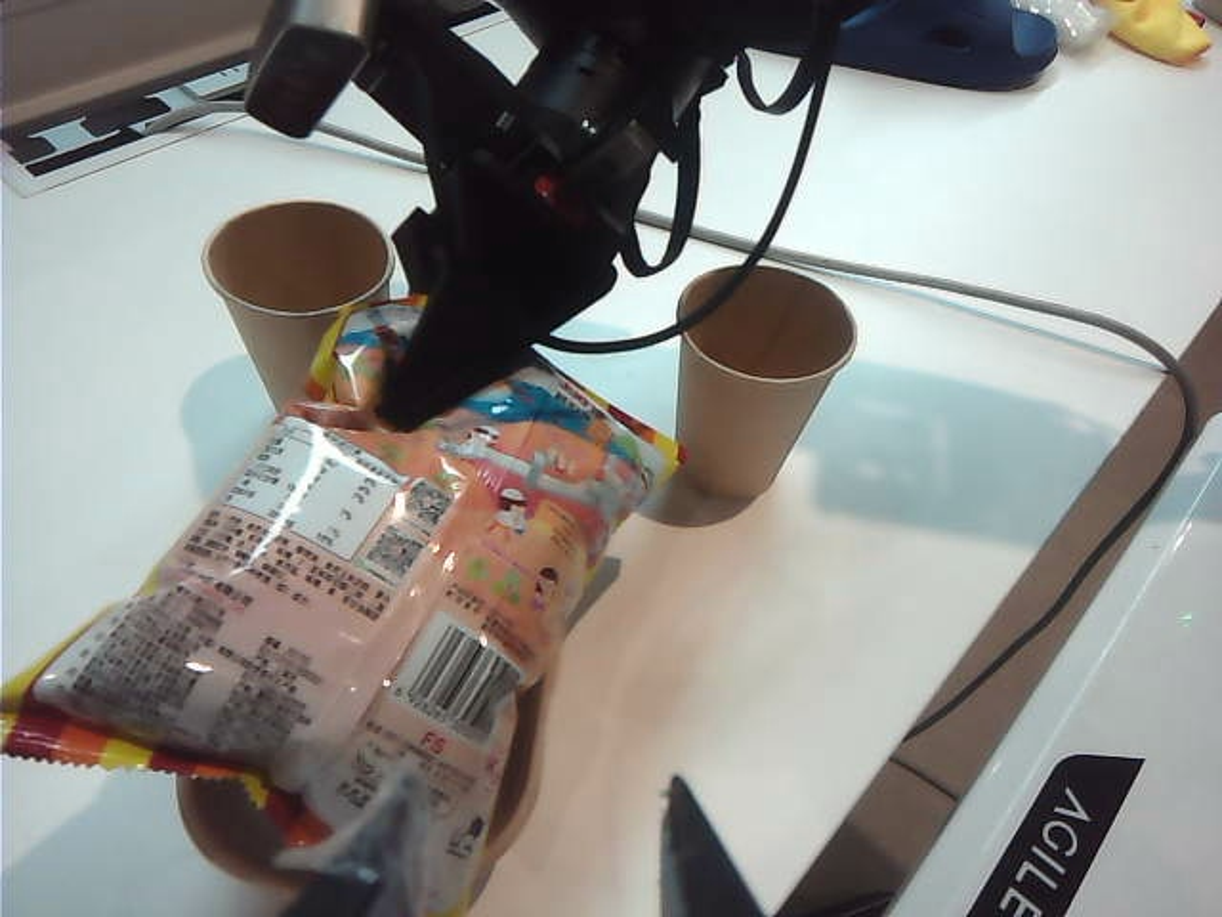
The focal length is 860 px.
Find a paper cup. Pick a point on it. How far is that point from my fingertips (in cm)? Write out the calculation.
Where the fingertips would meet: pixel (542, 808), depth ≈ 9.5 cm
Paper cup: pixel (804, 329), depth ≈ 39.4 cm
Forward = object depth - fingertip depth = 39.4 - 9.5 = 29.9 cm
Right of the fingertips ≈ 9.0 cm
Down from the fingertips ≈ -9.8 cm
Straight-line distance = √(forward² + right² + down²) = √(29.9² + 9.0² + (-9.8)²) = 32.7 cm
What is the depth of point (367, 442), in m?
0.249
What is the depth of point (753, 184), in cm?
59.0
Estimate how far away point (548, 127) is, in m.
0.264
